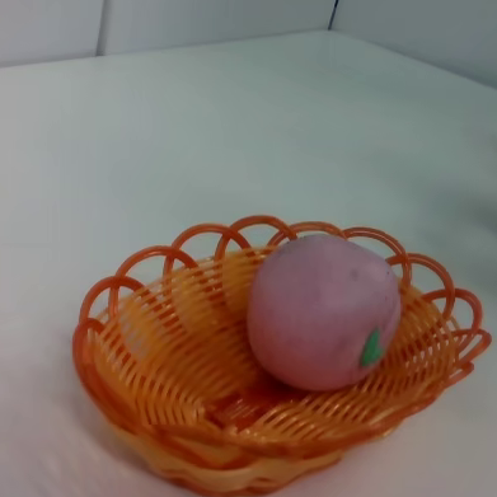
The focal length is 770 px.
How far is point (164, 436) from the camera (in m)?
0.218
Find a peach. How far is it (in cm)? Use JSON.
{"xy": [322, 310], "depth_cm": 27.7}
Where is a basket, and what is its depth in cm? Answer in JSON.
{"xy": [156, 403], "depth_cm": 27.3}
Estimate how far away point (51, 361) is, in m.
0.291
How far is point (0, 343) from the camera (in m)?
0.294
